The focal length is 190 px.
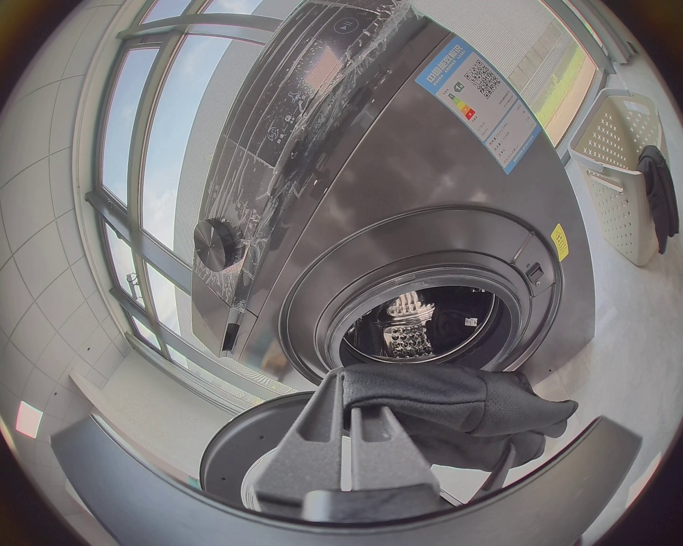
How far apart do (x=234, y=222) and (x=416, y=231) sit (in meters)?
0.175

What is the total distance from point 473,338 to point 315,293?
35.5 centimetres

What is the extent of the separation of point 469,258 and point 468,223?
0.042 metres

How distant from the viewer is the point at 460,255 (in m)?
0.172

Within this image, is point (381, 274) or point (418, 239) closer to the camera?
point (418, 239)

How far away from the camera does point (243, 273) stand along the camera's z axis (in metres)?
0.196

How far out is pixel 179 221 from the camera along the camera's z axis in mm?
1012

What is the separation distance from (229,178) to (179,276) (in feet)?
4.560

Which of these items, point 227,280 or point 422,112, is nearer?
point 422,112

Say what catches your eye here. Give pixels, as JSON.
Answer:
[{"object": "laundry basket", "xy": [615, 178]}]

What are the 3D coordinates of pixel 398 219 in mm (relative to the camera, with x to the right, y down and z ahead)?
(49, -47, 154)

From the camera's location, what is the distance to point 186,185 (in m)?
0.886

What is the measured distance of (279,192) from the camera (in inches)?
5.62

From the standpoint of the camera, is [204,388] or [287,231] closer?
[287,231]

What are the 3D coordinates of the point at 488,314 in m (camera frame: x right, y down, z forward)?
(0.287, 0.081, 0.299)

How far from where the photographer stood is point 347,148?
124 mm

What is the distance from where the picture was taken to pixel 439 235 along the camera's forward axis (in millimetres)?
161

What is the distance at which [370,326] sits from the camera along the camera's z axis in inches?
23.08
